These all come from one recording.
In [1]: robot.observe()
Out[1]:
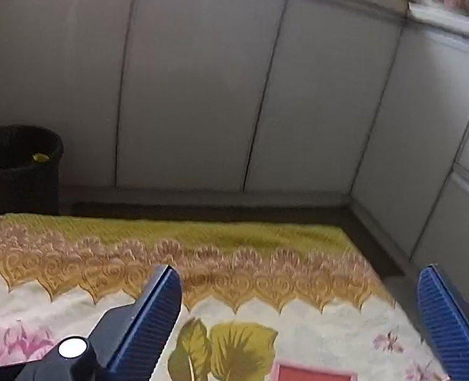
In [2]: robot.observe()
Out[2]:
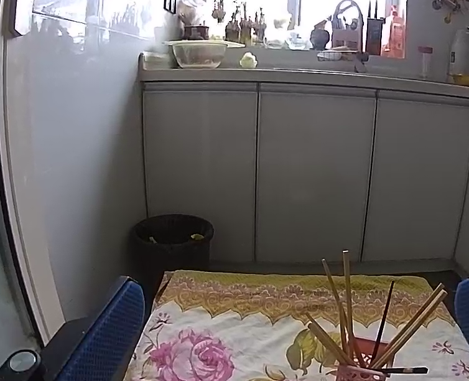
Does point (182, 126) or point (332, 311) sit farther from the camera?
point (182, 126)

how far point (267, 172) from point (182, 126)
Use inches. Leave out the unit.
13.1

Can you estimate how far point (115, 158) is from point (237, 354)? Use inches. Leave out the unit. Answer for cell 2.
26.8

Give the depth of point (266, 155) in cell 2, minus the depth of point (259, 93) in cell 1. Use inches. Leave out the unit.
8.9

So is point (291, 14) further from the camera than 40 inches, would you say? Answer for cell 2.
Yep

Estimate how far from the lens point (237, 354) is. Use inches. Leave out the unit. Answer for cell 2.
24.5

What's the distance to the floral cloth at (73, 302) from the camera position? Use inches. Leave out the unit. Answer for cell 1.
17.2

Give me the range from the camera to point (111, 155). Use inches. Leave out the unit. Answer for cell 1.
41.7

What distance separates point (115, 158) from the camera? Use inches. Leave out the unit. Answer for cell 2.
42.4

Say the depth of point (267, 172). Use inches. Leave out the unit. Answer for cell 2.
51.6

